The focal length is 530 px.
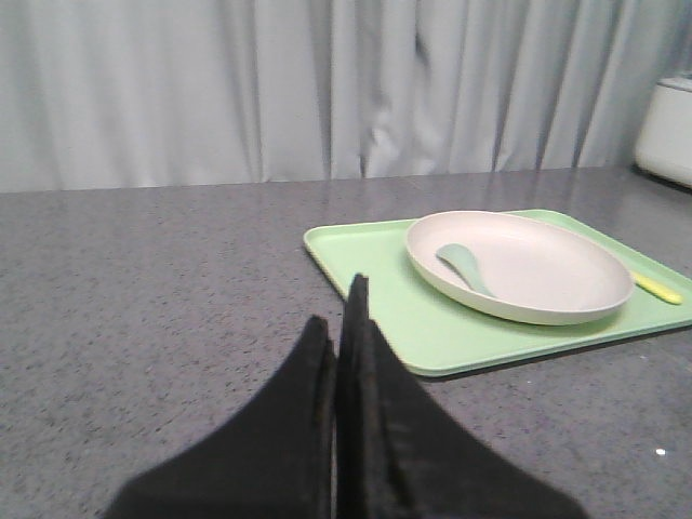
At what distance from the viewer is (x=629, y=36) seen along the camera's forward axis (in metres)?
0.930

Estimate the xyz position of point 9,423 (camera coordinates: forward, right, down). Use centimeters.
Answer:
(33.1, -20.9, 11.6)

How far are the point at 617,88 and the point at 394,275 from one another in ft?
2.249

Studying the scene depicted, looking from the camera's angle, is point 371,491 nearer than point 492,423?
Yes

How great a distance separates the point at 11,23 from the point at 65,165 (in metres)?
0.172

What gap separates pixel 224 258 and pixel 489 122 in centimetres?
55.6

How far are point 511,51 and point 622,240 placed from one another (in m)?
0.366

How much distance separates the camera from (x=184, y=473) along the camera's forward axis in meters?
0.060

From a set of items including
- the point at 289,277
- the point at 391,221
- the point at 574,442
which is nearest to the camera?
the point at 574,442

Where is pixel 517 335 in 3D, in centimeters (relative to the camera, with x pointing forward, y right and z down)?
(46.2, 14.8, 8.7)

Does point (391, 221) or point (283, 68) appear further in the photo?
point (283, 68)

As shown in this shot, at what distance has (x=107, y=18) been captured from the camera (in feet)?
2.073

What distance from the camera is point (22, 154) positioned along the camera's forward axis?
25.86 inches

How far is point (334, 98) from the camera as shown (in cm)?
77.4

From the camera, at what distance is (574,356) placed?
1.470 feet

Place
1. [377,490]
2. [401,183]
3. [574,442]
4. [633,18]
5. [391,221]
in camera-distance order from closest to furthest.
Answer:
[377,490]
[574,442]
[391,221]
[401,183]
[633,18]

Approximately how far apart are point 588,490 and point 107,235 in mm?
506

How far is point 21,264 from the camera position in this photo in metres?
0.507

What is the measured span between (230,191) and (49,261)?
26.6 cm

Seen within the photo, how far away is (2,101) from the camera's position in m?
0.625

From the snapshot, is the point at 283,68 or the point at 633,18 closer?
the point at 283,68

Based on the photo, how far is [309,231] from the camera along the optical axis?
1.955ft

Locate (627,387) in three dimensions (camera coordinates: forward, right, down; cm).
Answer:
(41.6, 21.8, 11.8)
